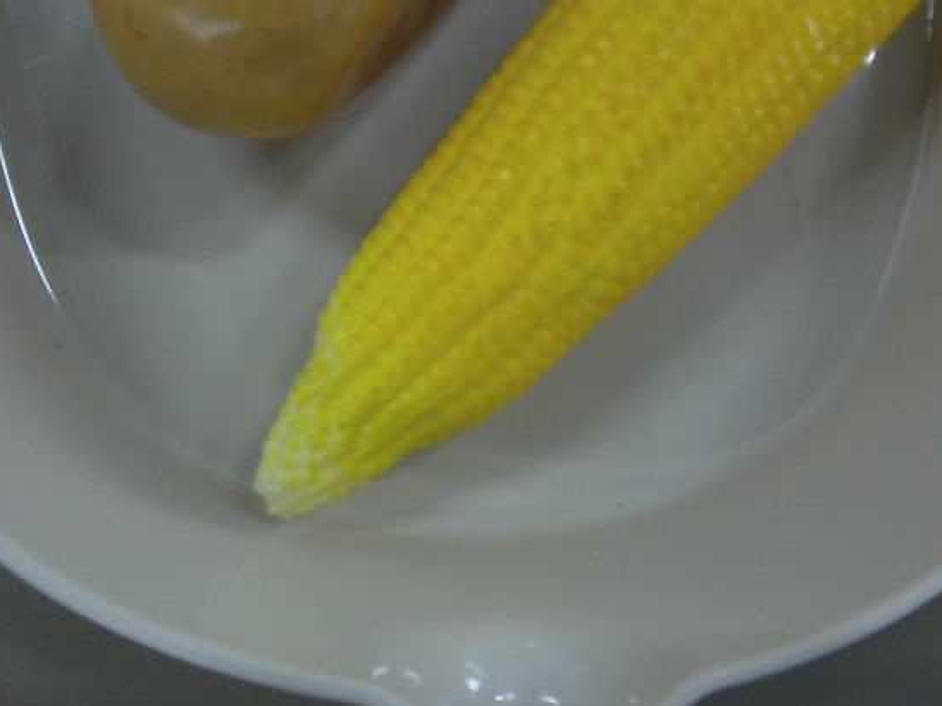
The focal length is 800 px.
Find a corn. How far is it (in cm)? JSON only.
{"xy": [631, 116], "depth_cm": 13.9}
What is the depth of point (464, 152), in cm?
14.8
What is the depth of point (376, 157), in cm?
17.4
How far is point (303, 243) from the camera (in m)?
0.17
